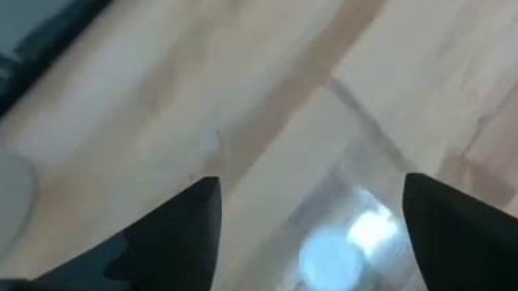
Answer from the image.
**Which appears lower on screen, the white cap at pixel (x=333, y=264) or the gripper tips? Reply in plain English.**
In the camera image, the white cap at pixel (x=333, y=264) appears lower than the gripper tips.

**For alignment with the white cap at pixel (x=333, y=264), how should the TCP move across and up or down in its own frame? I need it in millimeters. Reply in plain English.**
I'd say 15 millimeters to the right and 60 millimeters down.

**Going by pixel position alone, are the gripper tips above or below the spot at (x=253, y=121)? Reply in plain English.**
The gripper tips appear below the spot at (x=253, y=121) in the camera image.

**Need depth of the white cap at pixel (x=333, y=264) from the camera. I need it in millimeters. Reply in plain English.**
Approximately 176 millimeters.

